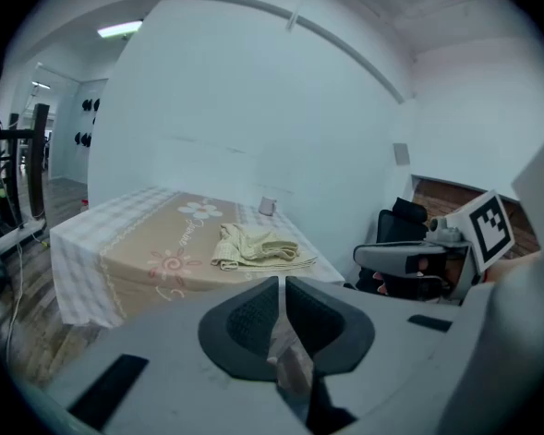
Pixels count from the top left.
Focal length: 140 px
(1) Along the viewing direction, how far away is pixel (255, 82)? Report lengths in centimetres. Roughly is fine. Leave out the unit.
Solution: 58
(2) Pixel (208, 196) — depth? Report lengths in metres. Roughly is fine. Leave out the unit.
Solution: 0.75
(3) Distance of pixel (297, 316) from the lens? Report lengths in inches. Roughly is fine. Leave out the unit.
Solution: 3
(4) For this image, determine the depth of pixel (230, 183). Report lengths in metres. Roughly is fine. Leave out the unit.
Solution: 0.75
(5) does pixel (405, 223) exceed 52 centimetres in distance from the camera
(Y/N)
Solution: Y
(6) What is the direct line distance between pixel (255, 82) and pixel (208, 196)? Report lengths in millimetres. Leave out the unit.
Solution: 702
